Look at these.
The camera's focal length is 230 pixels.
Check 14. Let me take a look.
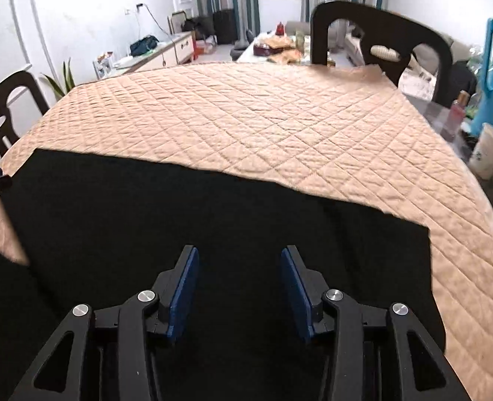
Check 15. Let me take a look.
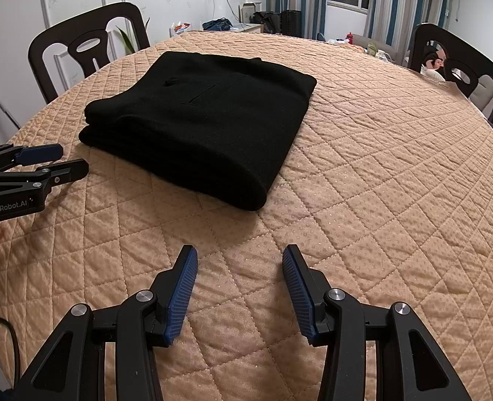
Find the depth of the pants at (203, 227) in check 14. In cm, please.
19.3 cm

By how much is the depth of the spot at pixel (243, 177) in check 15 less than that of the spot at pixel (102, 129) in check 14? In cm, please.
18.6 cm

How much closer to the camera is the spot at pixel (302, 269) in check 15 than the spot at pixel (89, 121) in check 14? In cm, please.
24.6 cm

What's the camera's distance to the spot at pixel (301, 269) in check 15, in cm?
9.5 cm

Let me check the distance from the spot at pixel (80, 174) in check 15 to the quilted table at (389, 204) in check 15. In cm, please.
25.5 cm

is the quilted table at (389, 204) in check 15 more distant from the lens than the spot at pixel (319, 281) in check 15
yep

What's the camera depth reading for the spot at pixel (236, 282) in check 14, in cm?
16.2 cm

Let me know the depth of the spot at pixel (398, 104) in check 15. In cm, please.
26.3 cm

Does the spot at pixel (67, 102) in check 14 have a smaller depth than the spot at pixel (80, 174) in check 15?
nope

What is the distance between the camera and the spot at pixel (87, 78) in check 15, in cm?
34.2 cm

